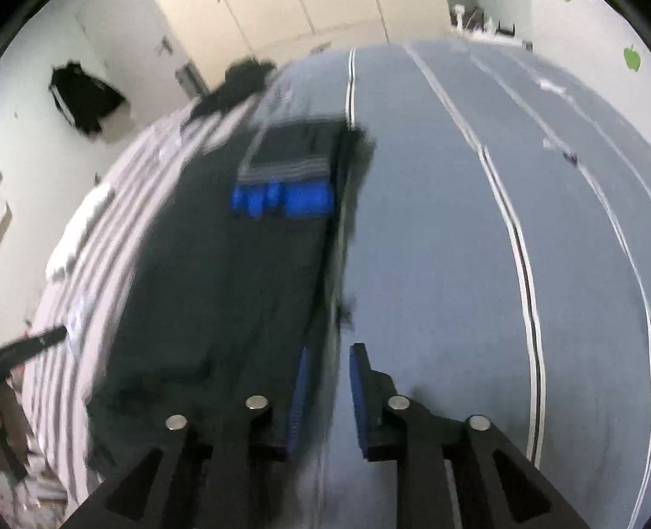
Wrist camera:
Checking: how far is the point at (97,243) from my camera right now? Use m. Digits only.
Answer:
0.503
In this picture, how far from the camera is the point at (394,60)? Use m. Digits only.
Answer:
0.548
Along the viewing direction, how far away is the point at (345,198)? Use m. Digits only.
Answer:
0.291
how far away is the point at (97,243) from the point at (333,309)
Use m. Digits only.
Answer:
0.666
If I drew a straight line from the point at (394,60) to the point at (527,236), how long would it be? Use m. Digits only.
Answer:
0.631
